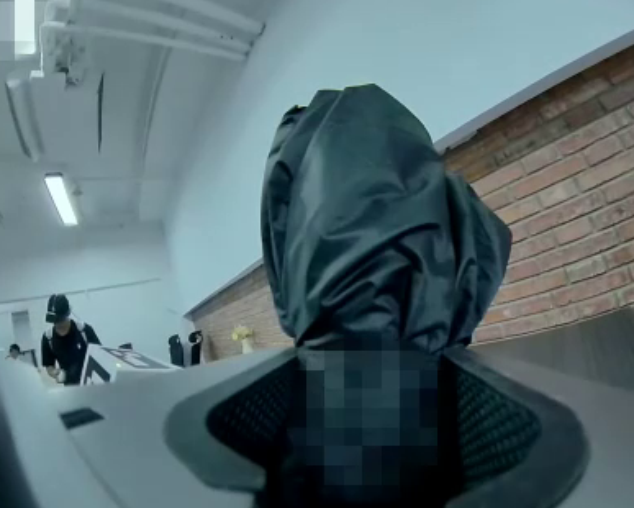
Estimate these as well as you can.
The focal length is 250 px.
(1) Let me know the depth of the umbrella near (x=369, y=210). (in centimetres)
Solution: About 9.1 centimetres from the camera.
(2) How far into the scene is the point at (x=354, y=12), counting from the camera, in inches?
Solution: 29.6 inches from the camera.
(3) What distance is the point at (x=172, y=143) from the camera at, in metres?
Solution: It's 2.579 metres away.
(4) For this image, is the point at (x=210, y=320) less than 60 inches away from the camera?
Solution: No
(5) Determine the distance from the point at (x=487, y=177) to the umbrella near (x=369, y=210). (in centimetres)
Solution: Straight line: 78.2 centimetres.
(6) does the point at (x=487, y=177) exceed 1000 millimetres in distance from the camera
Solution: No
